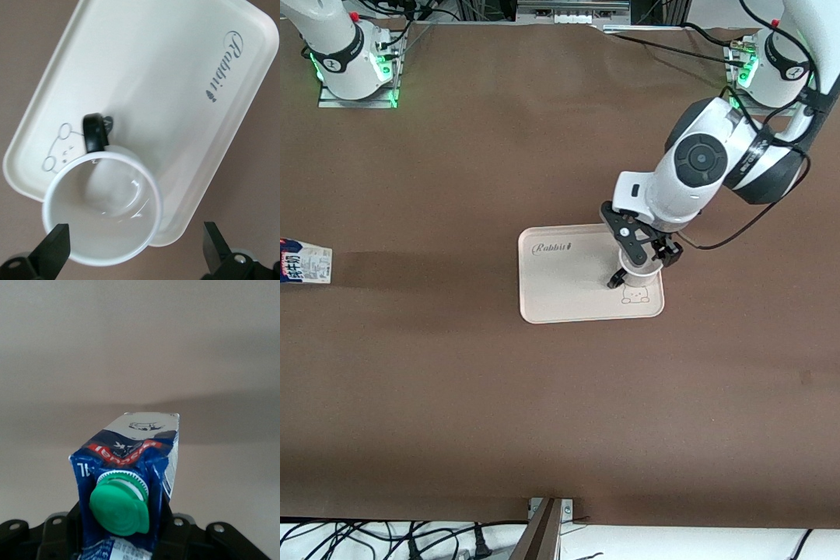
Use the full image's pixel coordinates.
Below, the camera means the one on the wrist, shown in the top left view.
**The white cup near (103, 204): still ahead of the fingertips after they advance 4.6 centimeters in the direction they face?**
yes

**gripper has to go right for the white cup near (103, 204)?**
no

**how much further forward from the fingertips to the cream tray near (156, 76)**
approximately 11.1 centimeters

